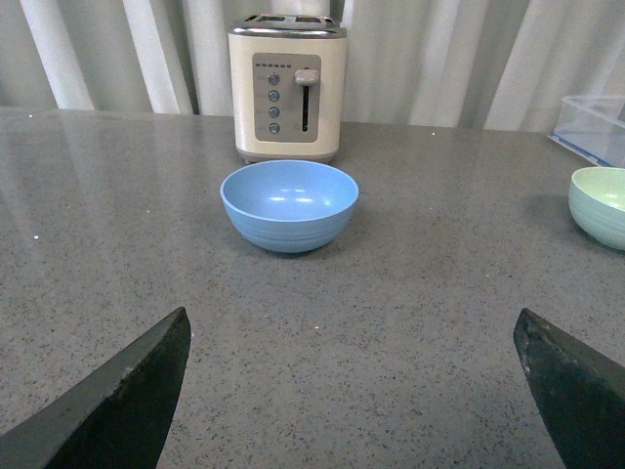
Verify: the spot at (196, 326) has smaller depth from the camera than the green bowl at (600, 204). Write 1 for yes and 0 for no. 1
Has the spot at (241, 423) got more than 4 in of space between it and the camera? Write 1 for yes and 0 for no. 1
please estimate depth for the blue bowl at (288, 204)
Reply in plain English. The distance between the lens and the blue bowl at (288, 204) is 44.3 cm.
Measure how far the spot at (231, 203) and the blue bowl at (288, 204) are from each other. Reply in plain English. A string stretched from the spot at (231, 203) to the blue bowl at (288, 204) would measure 7.8 cm.
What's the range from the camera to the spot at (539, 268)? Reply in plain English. From the viewpoint of this photo, the spot at (539, 268) is 38.3 cm away.
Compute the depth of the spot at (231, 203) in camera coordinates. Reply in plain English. From the lens, the spot at (231, 203) is about 38.6 cm away.
